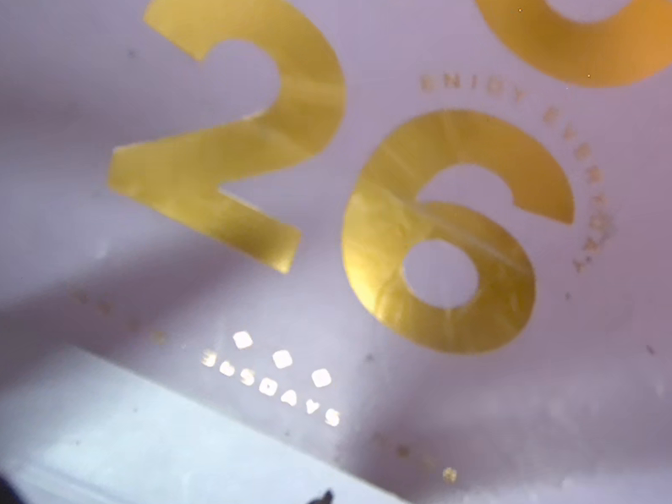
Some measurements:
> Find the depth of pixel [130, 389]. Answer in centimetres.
~11.6 cm.
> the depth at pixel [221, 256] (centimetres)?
~9.8 cm.
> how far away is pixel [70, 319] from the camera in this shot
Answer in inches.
~4.4 in.
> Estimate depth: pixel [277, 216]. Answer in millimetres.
~93 mm.
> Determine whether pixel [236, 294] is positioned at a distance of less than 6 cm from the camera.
No.
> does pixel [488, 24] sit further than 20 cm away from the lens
No.
